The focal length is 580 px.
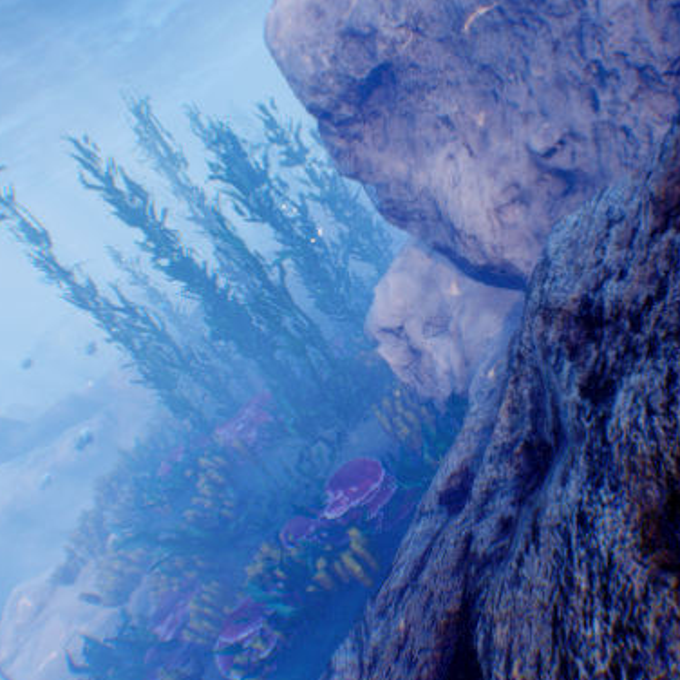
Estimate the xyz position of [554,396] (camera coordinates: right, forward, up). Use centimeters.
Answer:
(109, 280, -28)

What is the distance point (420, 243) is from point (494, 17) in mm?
3683

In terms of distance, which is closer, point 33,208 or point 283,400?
point 283,400

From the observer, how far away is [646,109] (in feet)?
17.7

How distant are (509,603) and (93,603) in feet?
46.6

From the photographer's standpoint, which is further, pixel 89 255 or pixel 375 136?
pixel 89 255

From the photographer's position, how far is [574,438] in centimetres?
243

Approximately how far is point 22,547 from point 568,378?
2889 cm

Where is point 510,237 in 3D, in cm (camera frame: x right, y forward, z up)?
(224, 717, 133)

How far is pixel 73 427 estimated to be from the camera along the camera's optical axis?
27.8m

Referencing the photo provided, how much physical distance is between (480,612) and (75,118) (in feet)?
135

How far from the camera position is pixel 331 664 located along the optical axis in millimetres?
5810

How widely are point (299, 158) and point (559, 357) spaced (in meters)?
12.4

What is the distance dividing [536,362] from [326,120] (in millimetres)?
6039

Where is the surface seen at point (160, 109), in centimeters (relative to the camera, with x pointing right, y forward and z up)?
(-1671, 5700, 2223)

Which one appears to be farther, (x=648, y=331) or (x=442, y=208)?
(x=442, y=208)

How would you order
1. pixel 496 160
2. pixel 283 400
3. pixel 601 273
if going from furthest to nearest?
pixel 283 400, pixel 496 160, pixel 601 273

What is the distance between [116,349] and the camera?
38.3 m

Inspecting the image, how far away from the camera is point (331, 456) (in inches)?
434

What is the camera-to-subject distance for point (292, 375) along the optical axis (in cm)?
1362

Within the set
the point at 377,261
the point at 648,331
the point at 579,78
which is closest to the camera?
the point at 648,331

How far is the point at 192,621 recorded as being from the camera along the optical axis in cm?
988

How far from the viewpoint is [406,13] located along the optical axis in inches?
278
